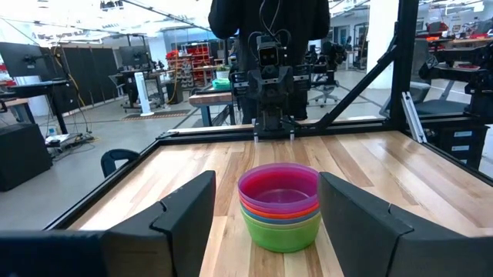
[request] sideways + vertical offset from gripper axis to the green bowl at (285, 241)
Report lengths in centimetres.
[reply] Right: 3.7 cm and down: 17.4 cm.
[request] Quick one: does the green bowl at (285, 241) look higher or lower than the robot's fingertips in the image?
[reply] Lower.
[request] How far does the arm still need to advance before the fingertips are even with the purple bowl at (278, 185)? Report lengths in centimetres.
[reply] Roughly 25.0 cm.
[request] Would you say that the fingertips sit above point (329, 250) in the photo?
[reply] Yes.
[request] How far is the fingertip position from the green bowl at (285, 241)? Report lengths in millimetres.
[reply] Roughly 238 mm.
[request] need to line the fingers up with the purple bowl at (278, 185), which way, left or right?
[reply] Right.
